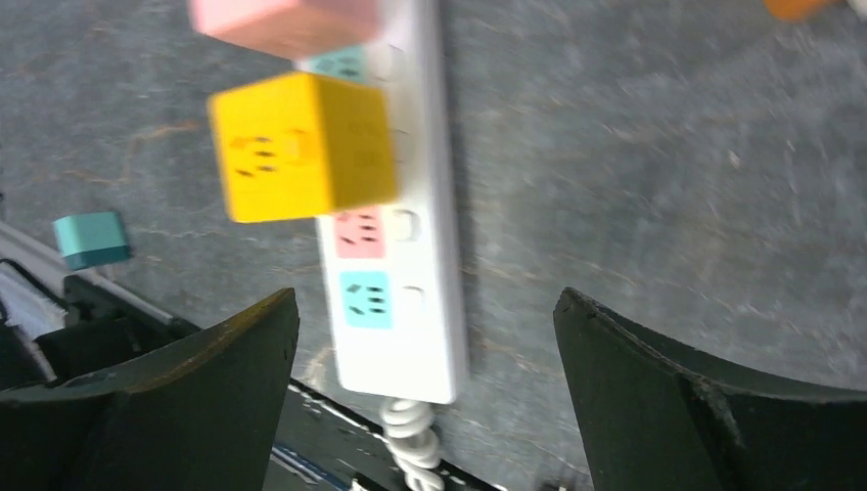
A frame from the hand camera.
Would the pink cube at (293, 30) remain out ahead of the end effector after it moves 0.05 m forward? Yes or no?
yes
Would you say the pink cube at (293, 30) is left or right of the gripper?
left
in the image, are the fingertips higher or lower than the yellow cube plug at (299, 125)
lower
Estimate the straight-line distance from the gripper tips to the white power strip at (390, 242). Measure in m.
about 0.10 m
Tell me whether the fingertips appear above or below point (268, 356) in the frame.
above
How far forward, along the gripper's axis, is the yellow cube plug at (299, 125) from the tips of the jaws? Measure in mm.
about 72 mm
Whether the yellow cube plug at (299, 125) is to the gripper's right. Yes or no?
no
